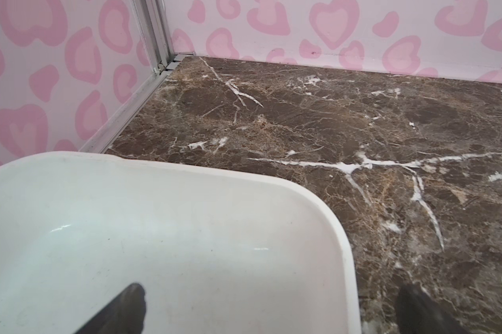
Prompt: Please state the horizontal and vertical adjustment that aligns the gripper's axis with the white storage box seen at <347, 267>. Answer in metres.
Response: Move 0.038 metres right and 0.025 metres down.

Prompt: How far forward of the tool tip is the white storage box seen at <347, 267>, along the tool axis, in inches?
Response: The white storage box seen at <347, 267>: 1.3 inches.

